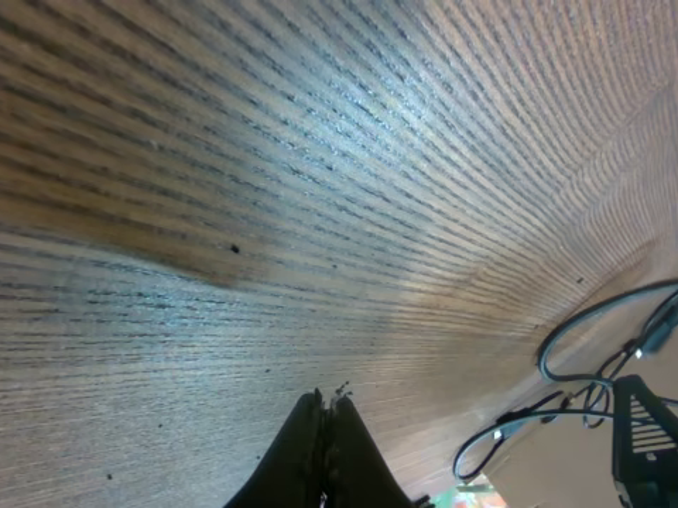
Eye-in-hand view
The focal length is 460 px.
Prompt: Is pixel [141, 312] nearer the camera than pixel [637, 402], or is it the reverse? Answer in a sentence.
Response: Between pixel [141, 312] and pixel [637, 402], the one that comes first in depth is pixel [141, 312].

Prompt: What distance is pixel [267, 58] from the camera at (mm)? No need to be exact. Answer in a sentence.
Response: The camera depth at pixel [267, 58] is 60 mm.

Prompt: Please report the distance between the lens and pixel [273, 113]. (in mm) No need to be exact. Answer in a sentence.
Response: The camera is separated from pixel [273, 113] by 66 mm.

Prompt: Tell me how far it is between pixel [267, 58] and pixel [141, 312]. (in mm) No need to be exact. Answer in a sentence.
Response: A string stretched from pixel [267, 58] to pixel [141, 312] would measure 49 mm.

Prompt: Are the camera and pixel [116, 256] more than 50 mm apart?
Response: Yes.

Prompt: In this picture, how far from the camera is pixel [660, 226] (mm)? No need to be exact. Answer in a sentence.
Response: Along the camera's viewing axis, pixel [660, 226] is 247 mm out.

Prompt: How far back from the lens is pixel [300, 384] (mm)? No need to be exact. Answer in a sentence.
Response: The z-distance from the camera to pixel [300, 384] is 138 mm.

